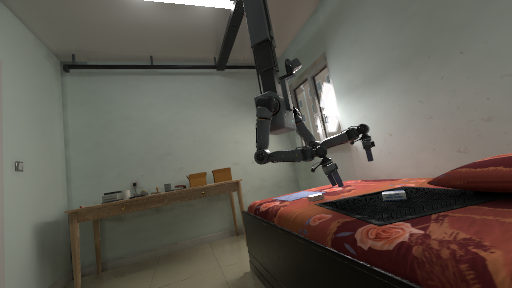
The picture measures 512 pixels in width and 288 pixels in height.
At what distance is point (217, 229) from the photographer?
2.92 metres

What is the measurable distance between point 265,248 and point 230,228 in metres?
1.69

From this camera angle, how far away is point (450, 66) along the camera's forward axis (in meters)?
1.40

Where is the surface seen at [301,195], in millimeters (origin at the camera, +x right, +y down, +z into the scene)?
(359, 407, 1687)

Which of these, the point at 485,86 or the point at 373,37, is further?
the point at 373,37

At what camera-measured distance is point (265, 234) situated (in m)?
1.38

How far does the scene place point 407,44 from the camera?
1.63 metres

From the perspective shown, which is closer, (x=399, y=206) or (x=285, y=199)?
(x=399, y=206)

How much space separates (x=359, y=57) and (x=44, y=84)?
10.802ft

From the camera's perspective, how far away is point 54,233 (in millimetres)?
2154

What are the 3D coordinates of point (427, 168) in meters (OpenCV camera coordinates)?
(1.288, 0.184, 1.605)

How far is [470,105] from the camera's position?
4.360 feet

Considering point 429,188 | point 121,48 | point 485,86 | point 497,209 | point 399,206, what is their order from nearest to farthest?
1. point 497,209
2. point 399,206
3. point 429,188
4. point 485,86
5. point 121,48

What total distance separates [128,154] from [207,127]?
1072mm

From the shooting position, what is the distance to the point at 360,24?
2.00m

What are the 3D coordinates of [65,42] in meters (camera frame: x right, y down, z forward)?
(-2.142, -1.141, 2.403)

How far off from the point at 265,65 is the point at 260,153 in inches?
27.58

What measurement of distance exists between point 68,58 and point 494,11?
3.97 meters

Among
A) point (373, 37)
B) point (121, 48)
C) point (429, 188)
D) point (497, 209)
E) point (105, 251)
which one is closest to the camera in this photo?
point (497, 209)

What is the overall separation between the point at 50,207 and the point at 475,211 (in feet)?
10.34

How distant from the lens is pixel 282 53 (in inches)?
134.76

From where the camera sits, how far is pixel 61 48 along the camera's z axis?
2483 mm

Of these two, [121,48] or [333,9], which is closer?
[333,9]
